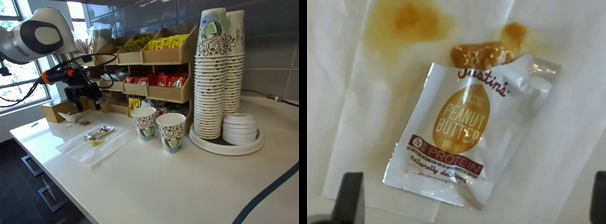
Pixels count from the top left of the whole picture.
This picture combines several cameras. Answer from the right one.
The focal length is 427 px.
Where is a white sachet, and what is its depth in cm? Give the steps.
Pixel: (456, 171)
Edge pixels: (417, 100), (519, 145)
Apparent size = √((519 − 417)² + (145 − 100)²) = 111 px
Real size ≈ 7.3 cm
Depth = focal length × real size / apparent size = 427 × 7.3 / 111 = 28.1 cm
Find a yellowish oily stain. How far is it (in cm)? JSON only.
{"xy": [403, 21], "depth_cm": 26.0}
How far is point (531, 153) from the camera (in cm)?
28.6
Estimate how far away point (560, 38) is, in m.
0.255
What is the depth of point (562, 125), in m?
0.276
